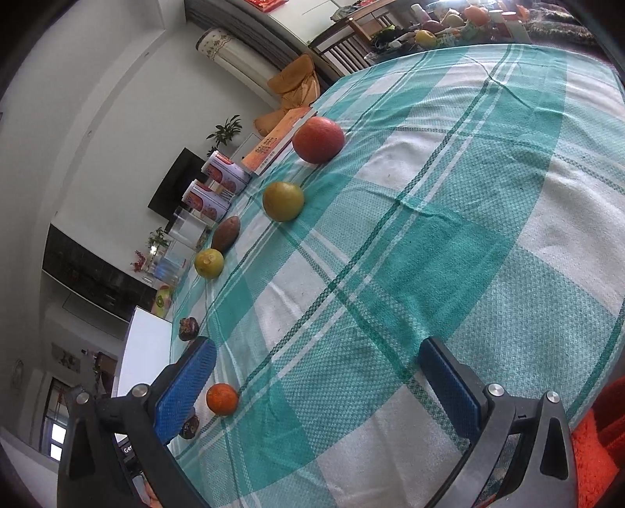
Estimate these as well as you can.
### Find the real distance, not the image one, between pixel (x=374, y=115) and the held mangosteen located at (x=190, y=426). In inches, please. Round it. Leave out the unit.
18

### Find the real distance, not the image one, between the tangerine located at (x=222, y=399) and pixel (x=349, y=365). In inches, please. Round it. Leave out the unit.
5

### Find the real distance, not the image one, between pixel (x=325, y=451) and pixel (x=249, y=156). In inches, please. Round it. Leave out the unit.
25

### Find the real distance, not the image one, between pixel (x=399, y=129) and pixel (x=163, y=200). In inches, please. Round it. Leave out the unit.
119

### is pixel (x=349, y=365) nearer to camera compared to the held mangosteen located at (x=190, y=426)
yep

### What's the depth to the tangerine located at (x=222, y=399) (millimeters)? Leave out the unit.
184

